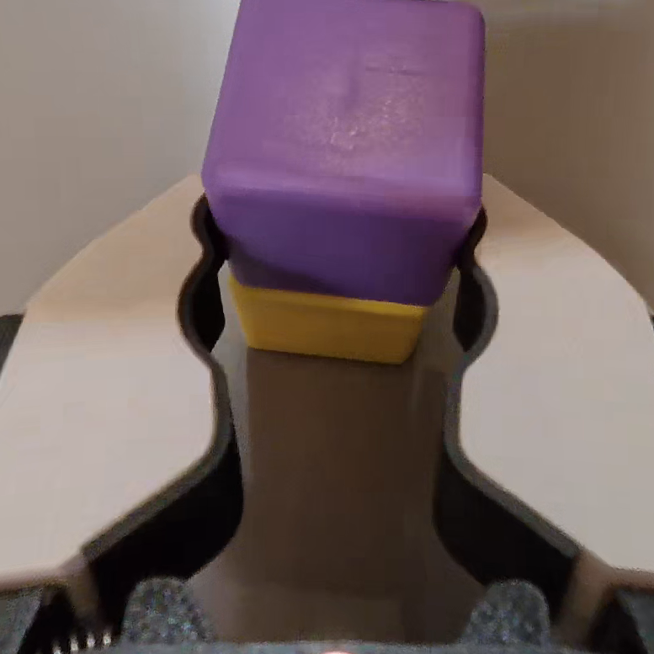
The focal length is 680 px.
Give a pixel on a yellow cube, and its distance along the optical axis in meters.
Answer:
(327, 327), 0.147 meters

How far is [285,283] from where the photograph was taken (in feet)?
0.413

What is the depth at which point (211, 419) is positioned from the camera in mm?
80

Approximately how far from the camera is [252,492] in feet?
0.542

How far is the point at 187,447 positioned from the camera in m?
0.077

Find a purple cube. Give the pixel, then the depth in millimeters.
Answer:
[345,130], 99 millimeters

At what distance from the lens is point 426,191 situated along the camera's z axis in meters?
0.096

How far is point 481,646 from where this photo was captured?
57mm

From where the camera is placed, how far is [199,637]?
61 millimetres
